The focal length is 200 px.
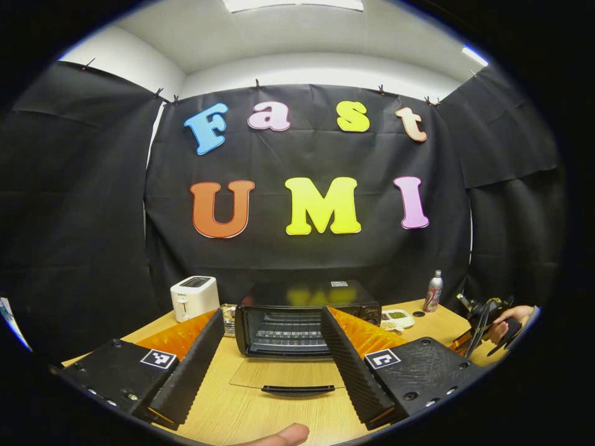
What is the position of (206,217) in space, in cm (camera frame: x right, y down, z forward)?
(-39.1, -2.8, 79.2)

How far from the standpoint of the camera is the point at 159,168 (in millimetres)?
795

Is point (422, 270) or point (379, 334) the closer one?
point (379, 334)

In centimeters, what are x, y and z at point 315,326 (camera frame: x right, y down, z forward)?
(5.7, 32.6, 48.0)

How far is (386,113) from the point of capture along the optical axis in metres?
0.903

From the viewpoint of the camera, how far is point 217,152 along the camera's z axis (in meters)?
0.848

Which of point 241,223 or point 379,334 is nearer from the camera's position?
point 379,334

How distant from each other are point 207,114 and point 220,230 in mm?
747

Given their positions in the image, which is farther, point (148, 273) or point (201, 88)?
point (201, 88)

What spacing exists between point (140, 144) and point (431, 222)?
1.495 m

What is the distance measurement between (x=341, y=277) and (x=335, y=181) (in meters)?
0.466

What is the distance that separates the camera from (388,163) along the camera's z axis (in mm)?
861

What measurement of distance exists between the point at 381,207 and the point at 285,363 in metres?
0.749

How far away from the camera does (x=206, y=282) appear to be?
22.86 inches

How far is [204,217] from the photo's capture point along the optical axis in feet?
2.596

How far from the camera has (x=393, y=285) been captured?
0.780 metres

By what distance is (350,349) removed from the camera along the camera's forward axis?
80mm
